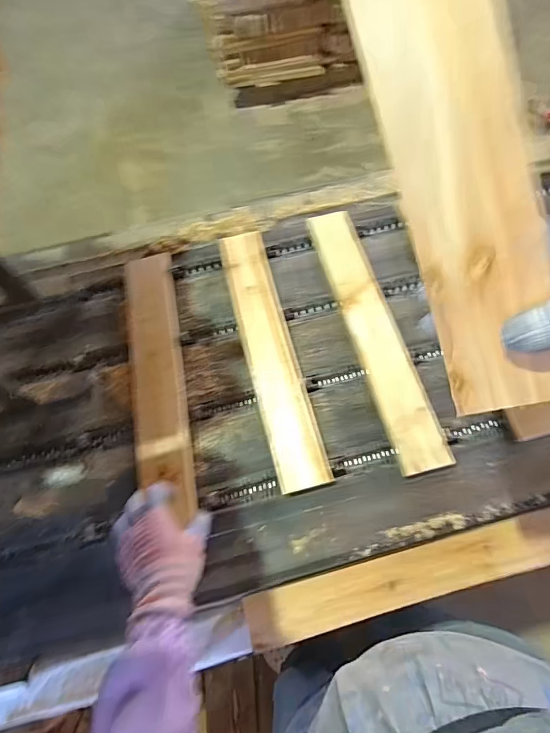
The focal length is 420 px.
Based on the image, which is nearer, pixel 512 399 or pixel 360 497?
pixel 512 399

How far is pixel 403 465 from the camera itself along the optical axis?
53.9cm

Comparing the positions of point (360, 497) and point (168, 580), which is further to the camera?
point (360, 497)

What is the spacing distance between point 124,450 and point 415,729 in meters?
0.438

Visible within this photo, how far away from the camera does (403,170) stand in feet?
0.777

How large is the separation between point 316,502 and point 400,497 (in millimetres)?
107

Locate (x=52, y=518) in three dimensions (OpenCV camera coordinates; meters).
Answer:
(-0.277, 0.189, 0.520)

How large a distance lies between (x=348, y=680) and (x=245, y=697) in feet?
2.924

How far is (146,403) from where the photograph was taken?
57.4 cm

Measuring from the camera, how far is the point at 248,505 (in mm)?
526

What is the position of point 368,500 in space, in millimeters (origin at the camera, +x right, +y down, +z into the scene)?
(118, 169, 530)

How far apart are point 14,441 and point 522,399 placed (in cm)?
61.1

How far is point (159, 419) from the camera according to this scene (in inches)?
22.14

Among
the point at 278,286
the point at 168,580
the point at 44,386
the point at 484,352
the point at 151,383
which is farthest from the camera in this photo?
the point at 278,286

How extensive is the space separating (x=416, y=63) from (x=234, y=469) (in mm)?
459

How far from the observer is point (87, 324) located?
0.711 meters

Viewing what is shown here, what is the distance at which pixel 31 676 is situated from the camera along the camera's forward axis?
48.9cm

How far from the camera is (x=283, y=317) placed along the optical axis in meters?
0.638

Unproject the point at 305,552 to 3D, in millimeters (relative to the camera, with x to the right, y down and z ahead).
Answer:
(36, 224, 505)

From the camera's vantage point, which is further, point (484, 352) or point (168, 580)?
point (168, 580)

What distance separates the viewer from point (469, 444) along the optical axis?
0.558 metres

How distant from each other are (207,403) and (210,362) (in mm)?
69

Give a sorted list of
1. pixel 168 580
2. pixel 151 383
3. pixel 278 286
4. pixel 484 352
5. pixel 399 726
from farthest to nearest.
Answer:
pixel 278 286
pixel 151 383
pixel 168 580
pixel 399 726
pixel 484 352
